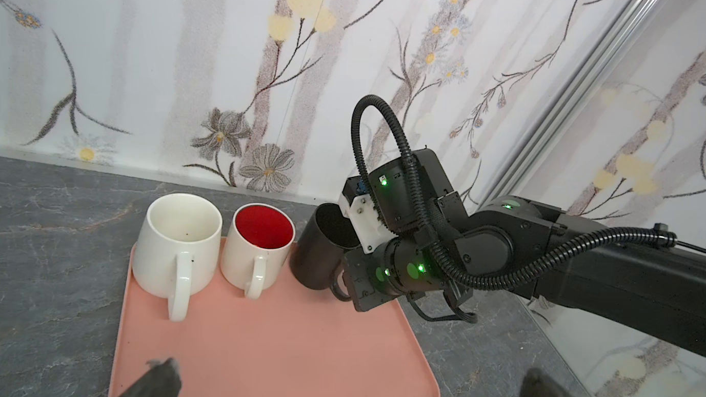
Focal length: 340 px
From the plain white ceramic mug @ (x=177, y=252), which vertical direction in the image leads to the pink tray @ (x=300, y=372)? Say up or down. Down.
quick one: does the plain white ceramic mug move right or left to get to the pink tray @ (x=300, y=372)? Right.
